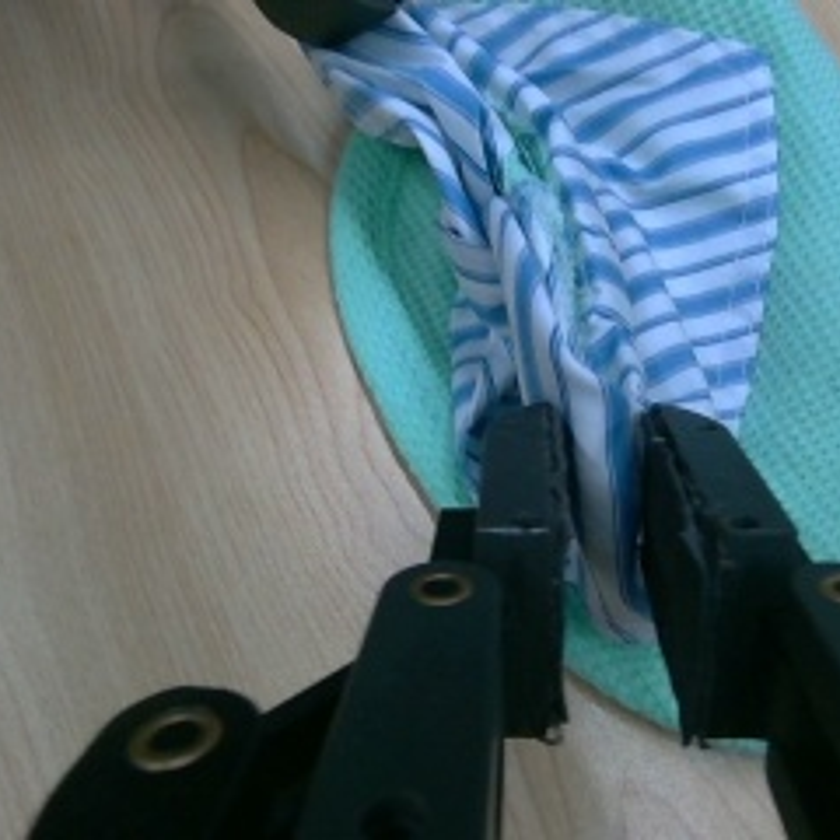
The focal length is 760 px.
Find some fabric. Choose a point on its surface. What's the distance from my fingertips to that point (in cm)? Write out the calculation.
Where the fingertips would meet: pixel (594, 463), depth: about 11.2 cm
Fabric: pixel (617, 225), depth: about 13.7 cm
Ahead = object depth - fingertip depth = 13.7 - 11.2 = 2.5 cm
Right of the fingertips: about 0.6 cm
Down from the fingertips: about -4.1 cm
Straight-line distance = sqrt(ahead^2 + right^2 + down^2) = sqrt(2.5^2 + 0.6^2 + (-4.1)^2) = 4.8 cm
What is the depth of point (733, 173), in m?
0.150
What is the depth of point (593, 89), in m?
0.156
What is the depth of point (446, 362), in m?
0.147
